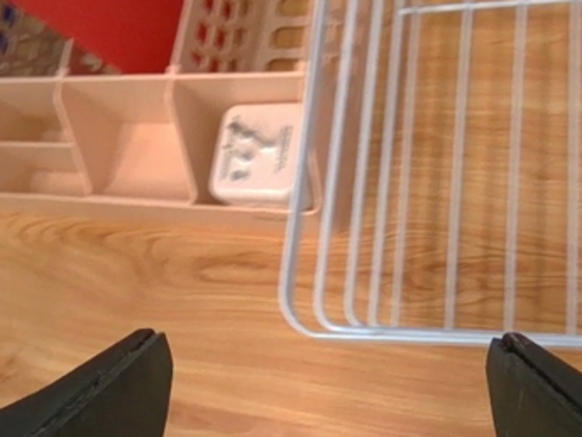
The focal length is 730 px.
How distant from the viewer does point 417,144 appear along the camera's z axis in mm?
444

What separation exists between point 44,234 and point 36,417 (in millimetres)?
464

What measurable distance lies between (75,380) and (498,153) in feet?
1.151

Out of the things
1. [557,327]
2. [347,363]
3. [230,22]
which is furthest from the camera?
[230,22]

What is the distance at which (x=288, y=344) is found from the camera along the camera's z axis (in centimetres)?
44.0

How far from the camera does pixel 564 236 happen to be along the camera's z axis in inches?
15.51

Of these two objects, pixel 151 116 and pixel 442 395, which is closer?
pixel 442 395

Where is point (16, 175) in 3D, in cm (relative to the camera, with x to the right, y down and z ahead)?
(-19.2, -3.0, 52.1)

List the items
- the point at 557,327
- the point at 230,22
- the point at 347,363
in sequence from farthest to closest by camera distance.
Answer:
1. the point at 230,22
2. the point at 347,363
3. the point at 557,327

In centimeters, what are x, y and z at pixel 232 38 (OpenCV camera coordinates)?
(-3.6, -11.3, 46.8)

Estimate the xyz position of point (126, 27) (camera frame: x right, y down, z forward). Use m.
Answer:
(-0.091, -0.105, 0.415)

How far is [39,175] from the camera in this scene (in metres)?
0.534

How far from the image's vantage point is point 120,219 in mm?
509

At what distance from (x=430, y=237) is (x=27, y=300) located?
0.961 ft

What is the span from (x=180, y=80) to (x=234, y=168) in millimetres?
57

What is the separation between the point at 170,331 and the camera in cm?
47.4

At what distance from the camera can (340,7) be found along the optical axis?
436 millimetres

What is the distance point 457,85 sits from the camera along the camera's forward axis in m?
0.444

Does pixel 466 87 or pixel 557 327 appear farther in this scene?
pixel 466 87

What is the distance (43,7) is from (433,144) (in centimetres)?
22.8

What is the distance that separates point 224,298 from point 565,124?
0.760 feet

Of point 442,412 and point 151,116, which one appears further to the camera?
point 151,116

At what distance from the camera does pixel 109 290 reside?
1.648ft
